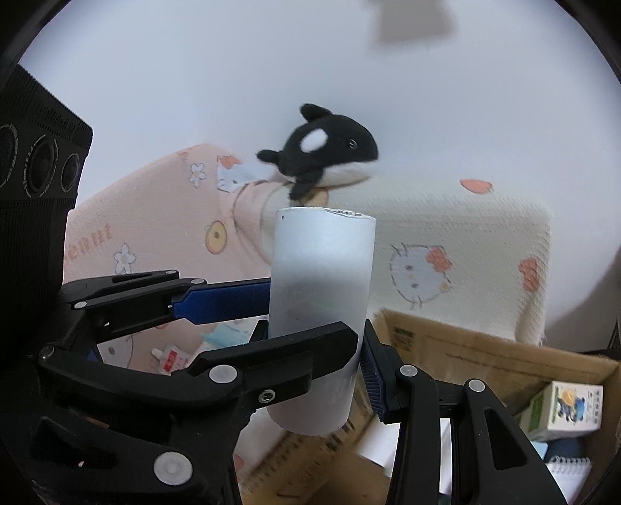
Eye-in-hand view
**How far into the scene is the spot at (133, 156), counting from the camera?
A. 411 millimetres B. 686 millimetres**
A.

**Check if the spot at (437, 114) is closer to camera than the spot at (132, 126).
A. Yes B. No**
A.

**Is the spot at (437, 359) set back farther from the camera than the spot at (467, 343)?
A. Yes B. No**
A.

**Can you measure the spot at (133, 156) to the spot at (437, 359)?
A. 687 millimetres B. 989 millimetres**
A.

**Need the farther of the spot at (443, 334) and the spot at (198, 136) from the camera.
A. the spot at (443, 334) B. the spot at (198, 136)**
B.

